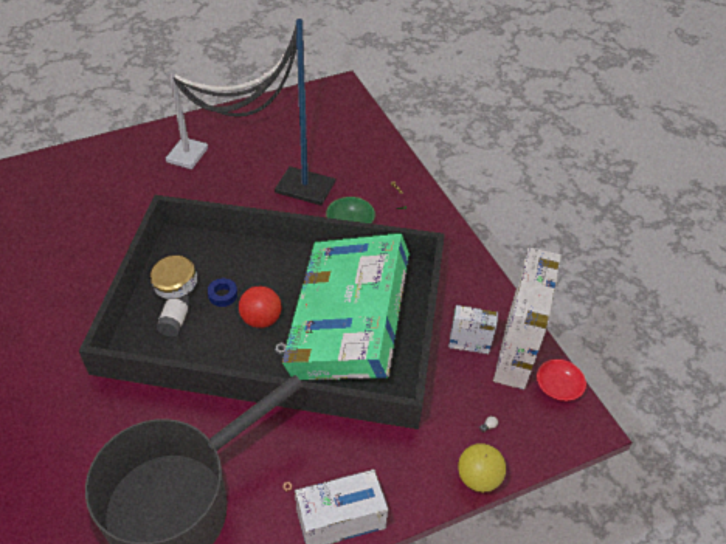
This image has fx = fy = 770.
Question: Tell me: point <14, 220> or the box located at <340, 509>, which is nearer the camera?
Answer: box located at <340, 509>

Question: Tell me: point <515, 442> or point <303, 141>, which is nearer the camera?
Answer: point <515, 442>

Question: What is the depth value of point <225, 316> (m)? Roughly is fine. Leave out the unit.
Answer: 1.5

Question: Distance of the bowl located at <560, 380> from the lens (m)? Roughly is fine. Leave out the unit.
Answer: 1.4

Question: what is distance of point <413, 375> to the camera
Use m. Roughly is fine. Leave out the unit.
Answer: 1.4

